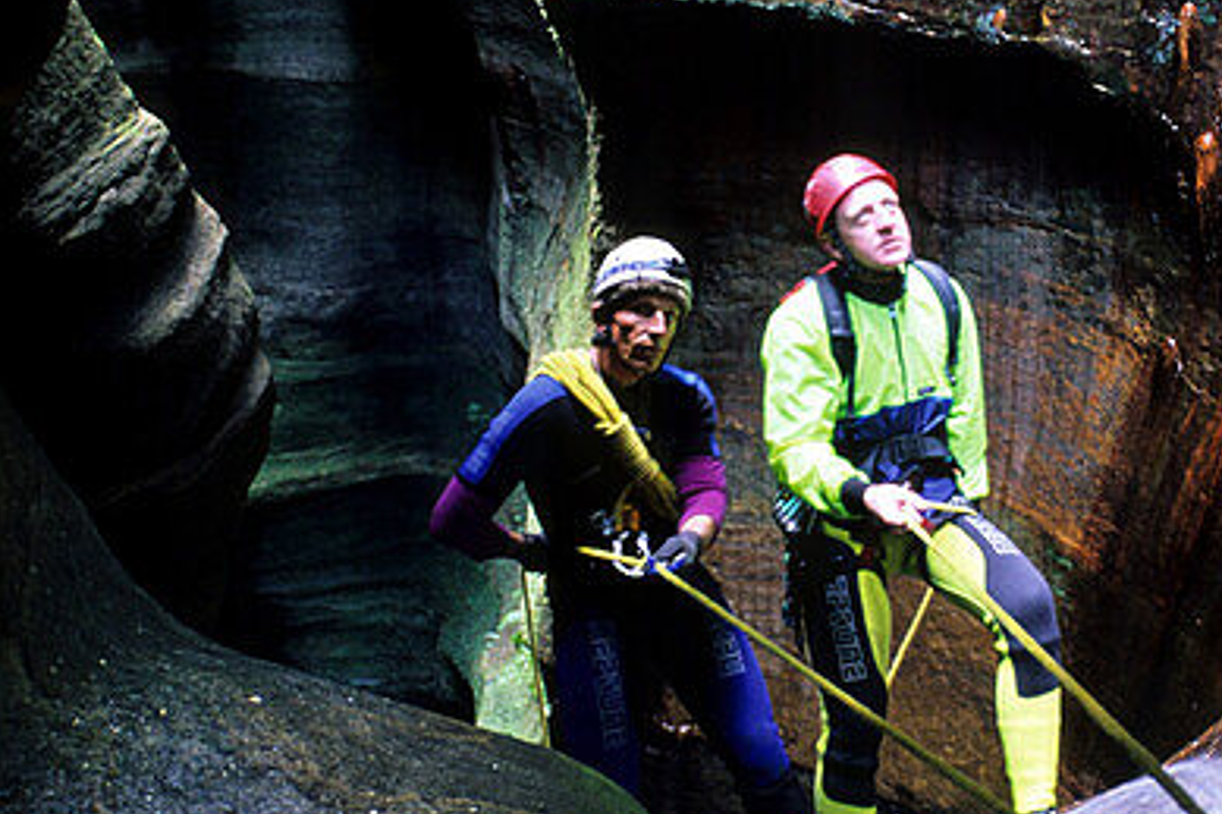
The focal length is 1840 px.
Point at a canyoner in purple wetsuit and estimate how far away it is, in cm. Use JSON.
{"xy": [654, 520], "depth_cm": 438.9}
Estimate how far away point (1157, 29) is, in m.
4.982
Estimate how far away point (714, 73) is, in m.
5.630
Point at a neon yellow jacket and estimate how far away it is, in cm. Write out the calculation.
Position in the image: (871, 391)
Opposite edges: (764, 425), (981, 341)
Size in the image = √((981 − 764)² + (425 − 341)²) = 233 px
Physical size ≈ 54.5 cm
Depth = focal length × physical size / size in the image = 1840 × 54.5 / 233 = 430.4 cm
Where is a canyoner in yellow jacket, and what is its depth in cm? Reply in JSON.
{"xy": [890, 498], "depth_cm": 409.1}
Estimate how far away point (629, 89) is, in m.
5.691
